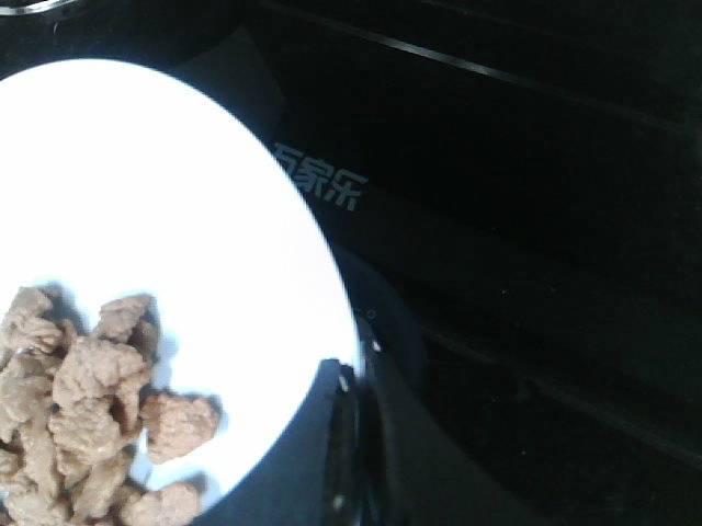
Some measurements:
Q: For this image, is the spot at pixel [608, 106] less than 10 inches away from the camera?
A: Yes
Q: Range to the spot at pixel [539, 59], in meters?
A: 0.213 meters from the camera.
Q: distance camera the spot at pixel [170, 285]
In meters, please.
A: It's about 0.141 meters away.
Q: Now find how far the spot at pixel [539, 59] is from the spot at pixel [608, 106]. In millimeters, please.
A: I'd say 32 millimeters.
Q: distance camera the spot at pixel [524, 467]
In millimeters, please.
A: That's 181 millimeters.
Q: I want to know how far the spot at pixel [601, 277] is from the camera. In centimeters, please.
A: The spot at pixel [601, 277] sits about 19.0 centimeters away.
